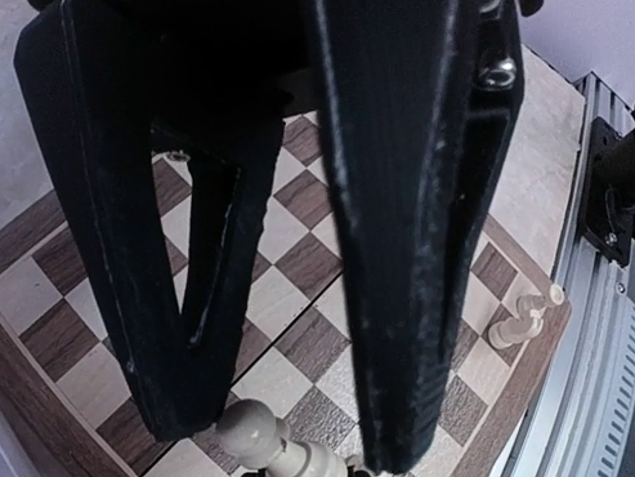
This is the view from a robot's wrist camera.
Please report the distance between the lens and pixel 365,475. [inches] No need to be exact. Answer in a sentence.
The distance between the lens and pixel 365,475 is 3 in.

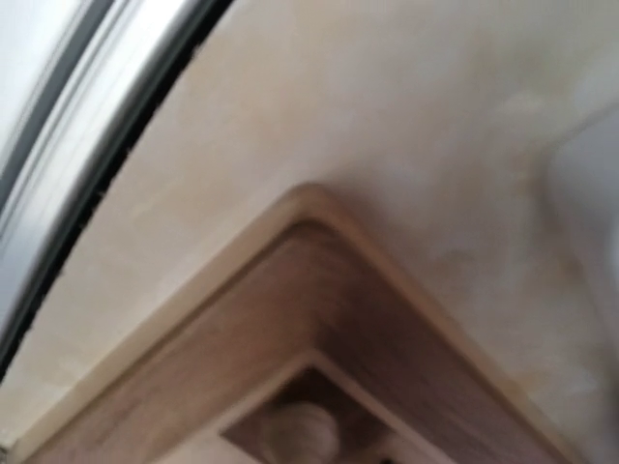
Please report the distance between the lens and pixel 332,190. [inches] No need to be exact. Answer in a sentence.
The distance between the lens and pixel 332,190 is 4 in.

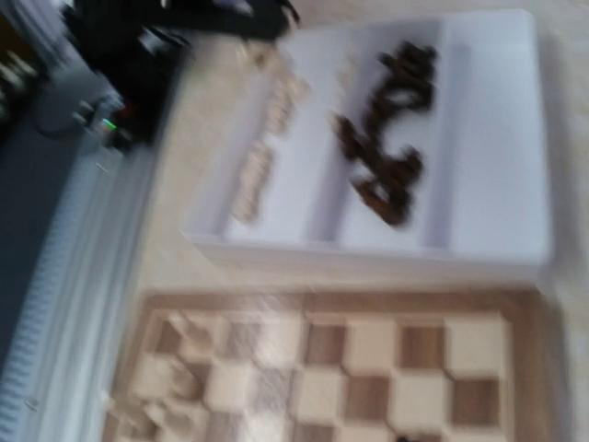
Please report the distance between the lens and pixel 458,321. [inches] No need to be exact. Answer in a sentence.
The distance between the lens and pixel 458,321 is 10 in.

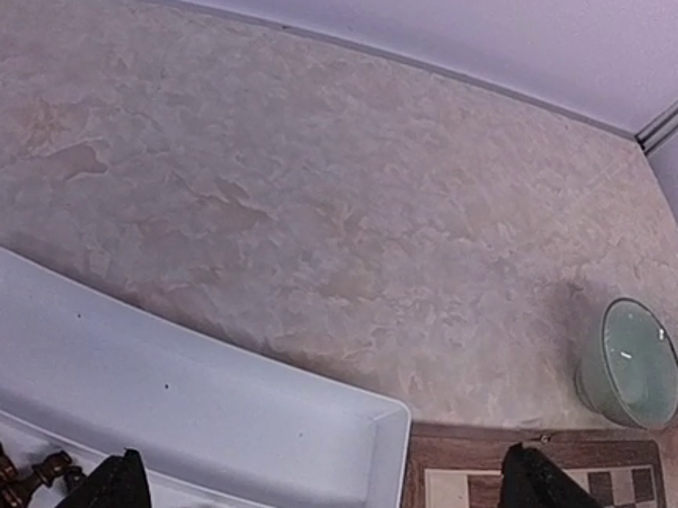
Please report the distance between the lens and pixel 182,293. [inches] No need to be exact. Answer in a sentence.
The distance between the lens and pixel 182,293 is 13 in.

